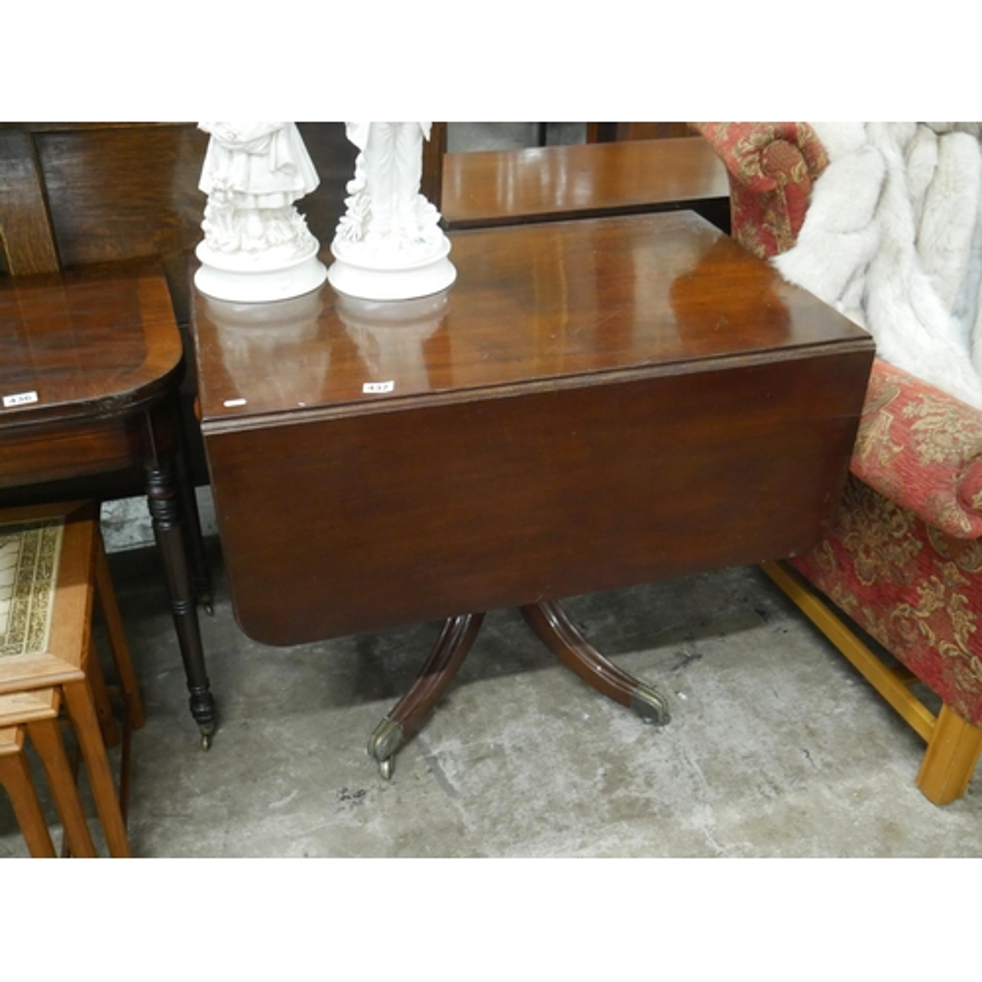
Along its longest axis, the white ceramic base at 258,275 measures 0.20 meters.
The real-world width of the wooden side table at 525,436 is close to 0.96 meters.
